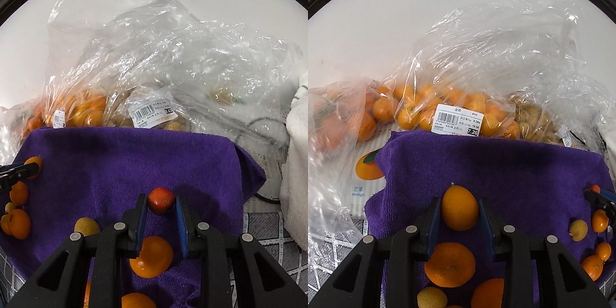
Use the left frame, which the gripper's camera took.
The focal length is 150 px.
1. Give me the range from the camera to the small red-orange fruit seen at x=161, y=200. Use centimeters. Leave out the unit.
10.7
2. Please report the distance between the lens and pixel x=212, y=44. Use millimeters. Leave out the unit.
129
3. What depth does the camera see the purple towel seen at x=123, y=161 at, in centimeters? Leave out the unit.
16.3
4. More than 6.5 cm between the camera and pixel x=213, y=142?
yes
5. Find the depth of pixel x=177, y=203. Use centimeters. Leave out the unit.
10.4
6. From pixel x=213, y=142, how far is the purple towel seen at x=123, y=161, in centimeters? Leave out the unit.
9.8
